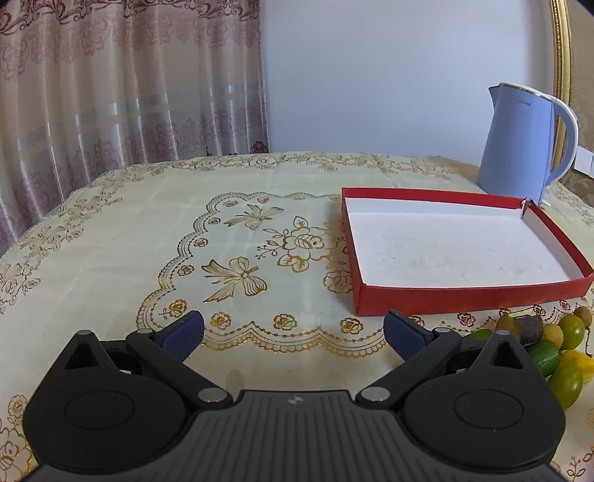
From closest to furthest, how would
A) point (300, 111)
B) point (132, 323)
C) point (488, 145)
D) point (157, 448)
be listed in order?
1. point (157, 448)
2. point (132, 323)
3. point (488, 145)
4. point (300, 111)

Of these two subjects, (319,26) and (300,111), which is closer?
(319,26)

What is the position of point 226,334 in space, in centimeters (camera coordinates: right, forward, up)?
(-5.3, 20.4, -6.8)

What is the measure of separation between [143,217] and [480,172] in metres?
0.627

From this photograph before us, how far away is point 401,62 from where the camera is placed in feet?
2.773

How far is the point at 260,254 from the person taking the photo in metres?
0.288

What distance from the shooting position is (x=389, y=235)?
310 mm

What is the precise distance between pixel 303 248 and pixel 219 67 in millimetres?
1058

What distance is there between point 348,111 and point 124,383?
1214 millimetres

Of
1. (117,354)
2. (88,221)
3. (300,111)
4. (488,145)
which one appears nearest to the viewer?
(117,354)

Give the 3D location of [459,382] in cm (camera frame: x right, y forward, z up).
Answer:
(4.3, 5.8, -3.6)

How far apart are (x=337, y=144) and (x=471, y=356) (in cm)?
121.0

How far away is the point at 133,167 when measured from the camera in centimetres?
60.6

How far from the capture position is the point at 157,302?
0.231m

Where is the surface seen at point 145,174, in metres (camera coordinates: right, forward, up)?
(-0.331, 0.539, 0.161)

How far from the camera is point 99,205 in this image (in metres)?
0.424

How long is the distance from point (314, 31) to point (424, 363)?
50.26 inches

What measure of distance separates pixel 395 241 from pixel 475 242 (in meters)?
0.113

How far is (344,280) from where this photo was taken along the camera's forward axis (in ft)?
0.835

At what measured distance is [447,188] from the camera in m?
0.446

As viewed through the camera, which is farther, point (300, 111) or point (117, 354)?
point (300, 111)

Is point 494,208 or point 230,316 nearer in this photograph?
point 230,316

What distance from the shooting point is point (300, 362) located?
183mm
